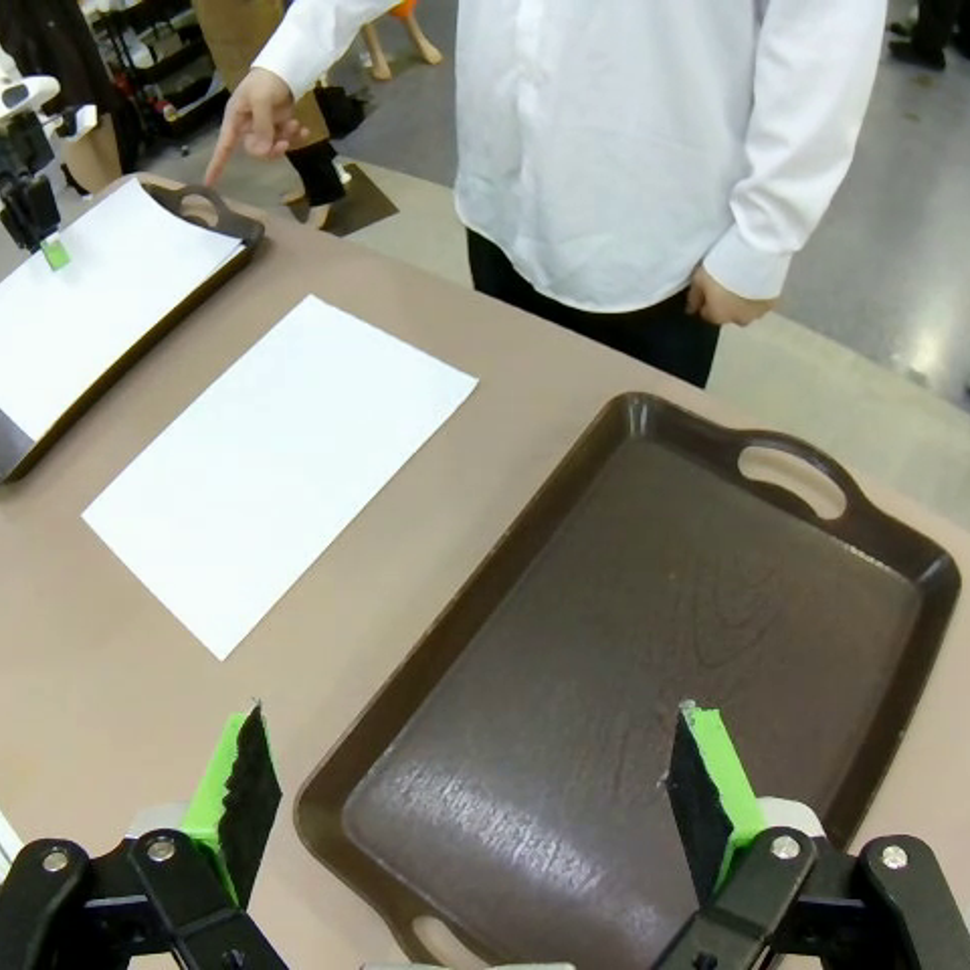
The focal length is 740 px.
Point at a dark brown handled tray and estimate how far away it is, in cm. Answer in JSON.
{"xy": [490, 803], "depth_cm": 42.6}
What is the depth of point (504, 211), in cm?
69.3
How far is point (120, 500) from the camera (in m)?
0.642
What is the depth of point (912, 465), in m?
1.350
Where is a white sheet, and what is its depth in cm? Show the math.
Location: (251, 483)
Opposite edges: (149, 590), (387, 336)
Span in the image = √((387 - 149)² + (590 - 336)²) = 348 px
Actual span ≈ 30.6 cm
Distance from the camera = focal length × actual span / span in the image = 740 × 30.6 / 348 = 65.1 cm
